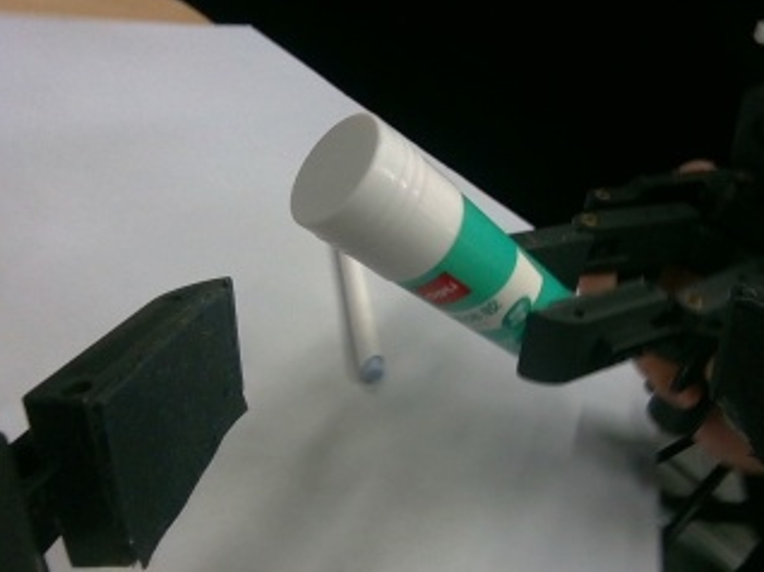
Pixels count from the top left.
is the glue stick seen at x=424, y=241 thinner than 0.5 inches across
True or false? False.
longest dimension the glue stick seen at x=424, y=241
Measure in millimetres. Best guess, 64 millimetres.
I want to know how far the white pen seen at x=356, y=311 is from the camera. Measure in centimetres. Estimated at 27 centimetres.
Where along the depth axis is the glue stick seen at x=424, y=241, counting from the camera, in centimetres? The glue stick seen at x=424, y=241 sits about 10 centimetres away.
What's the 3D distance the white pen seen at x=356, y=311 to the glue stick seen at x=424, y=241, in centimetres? Around 17 centimetres.
